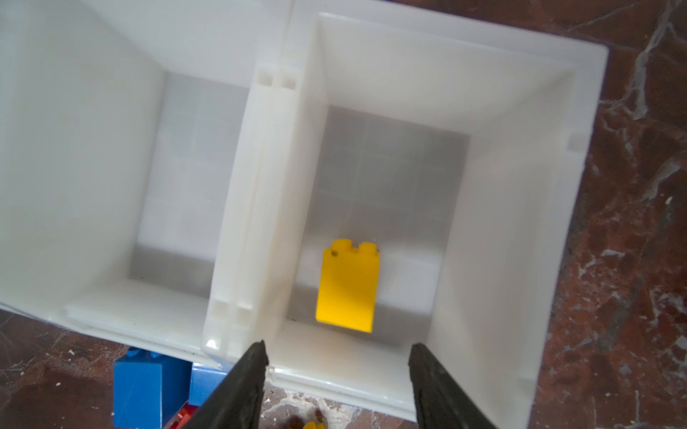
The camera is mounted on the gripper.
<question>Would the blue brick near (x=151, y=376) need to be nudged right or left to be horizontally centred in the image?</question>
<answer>right</answer>
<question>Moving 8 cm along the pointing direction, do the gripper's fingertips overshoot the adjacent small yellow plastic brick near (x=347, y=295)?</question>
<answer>Yes.</answer>
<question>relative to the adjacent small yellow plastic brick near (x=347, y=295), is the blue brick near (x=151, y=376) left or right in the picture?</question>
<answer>left</answer>
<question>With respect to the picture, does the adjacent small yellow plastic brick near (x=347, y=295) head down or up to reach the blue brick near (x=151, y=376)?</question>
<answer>down</answer>
